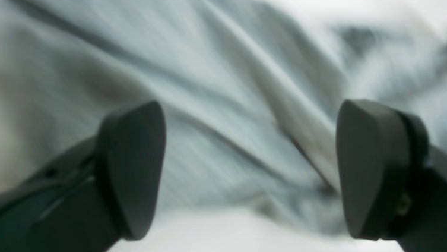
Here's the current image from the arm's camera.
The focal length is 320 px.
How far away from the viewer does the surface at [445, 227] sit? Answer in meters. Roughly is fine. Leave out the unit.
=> 0.07
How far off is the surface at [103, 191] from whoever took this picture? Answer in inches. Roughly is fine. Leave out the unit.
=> 3
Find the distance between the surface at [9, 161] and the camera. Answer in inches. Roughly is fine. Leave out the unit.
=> 7
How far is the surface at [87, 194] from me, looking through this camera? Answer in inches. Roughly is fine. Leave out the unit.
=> 3
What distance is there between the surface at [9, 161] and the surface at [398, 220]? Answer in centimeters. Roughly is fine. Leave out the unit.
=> 17
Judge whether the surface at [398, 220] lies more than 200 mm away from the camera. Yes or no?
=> no
